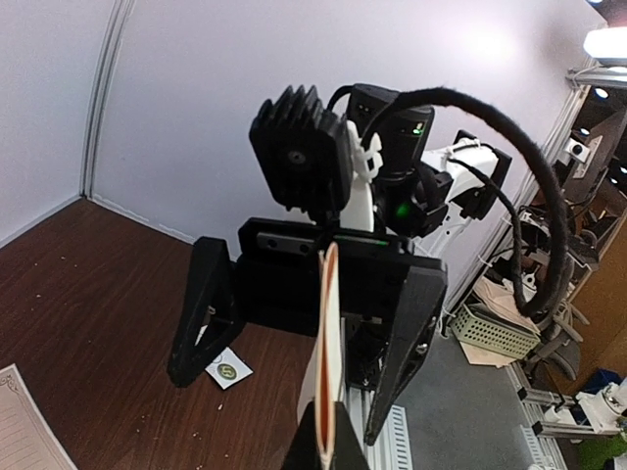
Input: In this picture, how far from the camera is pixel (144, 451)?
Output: ~310 millimetres.
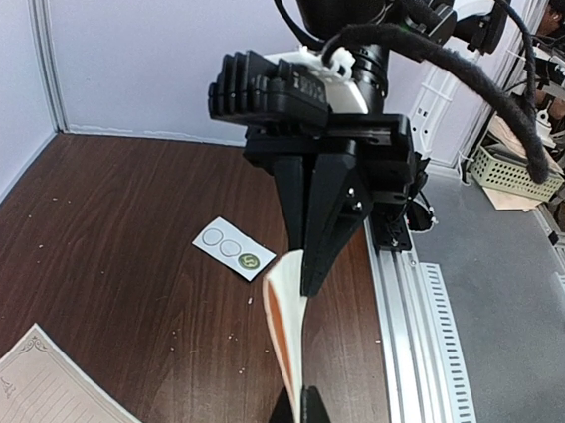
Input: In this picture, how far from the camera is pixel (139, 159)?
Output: ~631 millimetres.
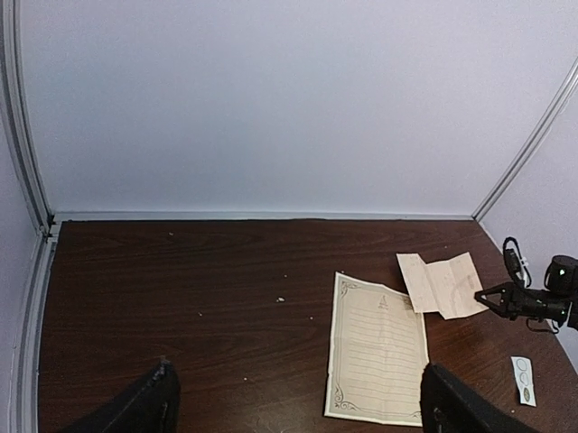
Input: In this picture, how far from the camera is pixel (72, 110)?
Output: ~336 millimetres.
